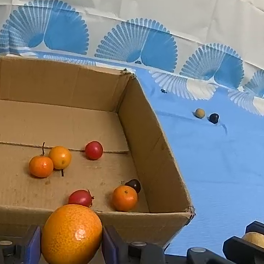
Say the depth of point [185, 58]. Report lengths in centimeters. Roughly 89.5 centimeters
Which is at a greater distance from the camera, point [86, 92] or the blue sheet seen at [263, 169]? The blue sheet seen at [263, 169]
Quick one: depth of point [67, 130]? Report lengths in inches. Roughly 20.2 inches
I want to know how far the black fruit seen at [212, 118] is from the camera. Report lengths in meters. Roughly 0.753 meters
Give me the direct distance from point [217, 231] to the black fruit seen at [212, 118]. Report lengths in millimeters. Roughly 362 millimeters
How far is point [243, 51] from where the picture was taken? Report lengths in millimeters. Roughly 938 millimeters
